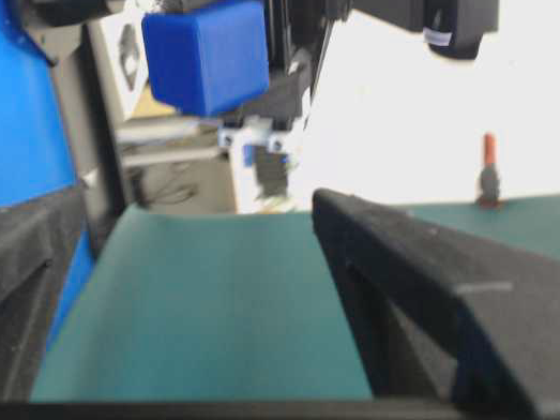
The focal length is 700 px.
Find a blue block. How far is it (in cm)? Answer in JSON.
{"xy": [205, 54], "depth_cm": 27.3}
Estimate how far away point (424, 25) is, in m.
0.378
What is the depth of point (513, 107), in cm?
280.8
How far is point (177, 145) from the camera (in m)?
2.794
